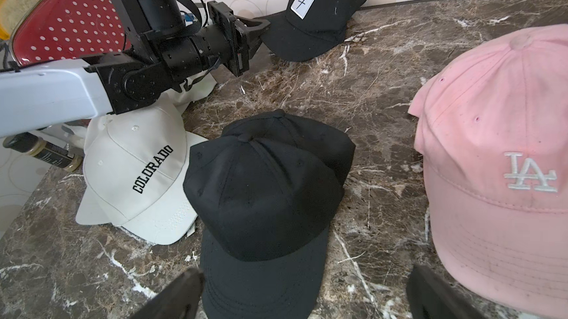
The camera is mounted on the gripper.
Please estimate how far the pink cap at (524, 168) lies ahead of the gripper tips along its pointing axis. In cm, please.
Still 10.3 cm.
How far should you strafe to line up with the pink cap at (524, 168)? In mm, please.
I'd say 186 mm right.
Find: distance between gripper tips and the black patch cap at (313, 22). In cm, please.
My estimate: 41.2 cm.
